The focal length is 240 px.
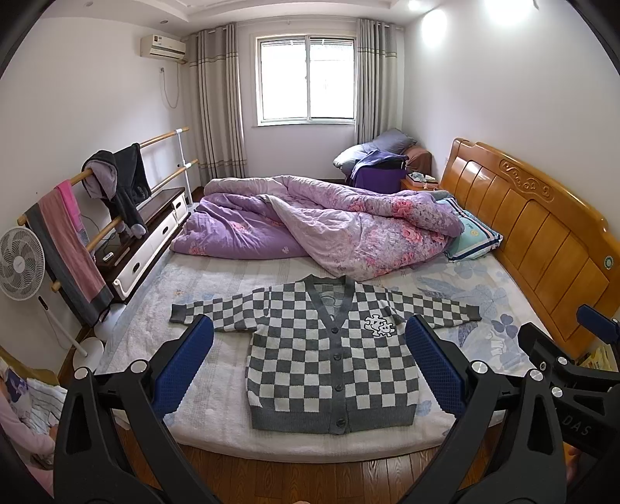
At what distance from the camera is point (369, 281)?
1068 mm

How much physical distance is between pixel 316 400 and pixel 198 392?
1.183 feet

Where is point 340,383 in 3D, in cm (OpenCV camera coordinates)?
(9.9, 38.7, 65.5)

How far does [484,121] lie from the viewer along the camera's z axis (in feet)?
4.126

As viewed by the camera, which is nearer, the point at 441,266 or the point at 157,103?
the point at 441,266

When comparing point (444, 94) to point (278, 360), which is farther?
point (444, 94)

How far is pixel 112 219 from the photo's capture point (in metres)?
1.494

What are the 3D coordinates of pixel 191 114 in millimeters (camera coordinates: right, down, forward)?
(-1813, -2198, 2943)

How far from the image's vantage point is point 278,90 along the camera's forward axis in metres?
2.934

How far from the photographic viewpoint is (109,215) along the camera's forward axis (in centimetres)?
154.7

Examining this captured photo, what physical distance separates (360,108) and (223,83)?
6.741 feet

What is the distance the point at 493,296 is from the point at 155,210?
284.7 centimetres

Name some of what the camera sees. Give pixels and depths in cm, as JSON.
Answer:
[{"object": "flat checkered knit cardigan", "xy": [330, 348], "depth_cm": 76.4}, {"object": "bed", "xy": [216, 430], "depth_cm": 49.9}]

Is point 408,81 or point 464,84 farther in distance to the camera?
point 408,81

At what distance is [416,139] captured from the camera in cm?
261.5

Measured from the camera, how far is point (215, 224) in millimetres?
1292

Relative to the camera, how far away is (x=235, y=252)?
3.885ft

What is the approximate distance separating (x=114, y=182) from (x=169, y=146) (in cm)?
157.5
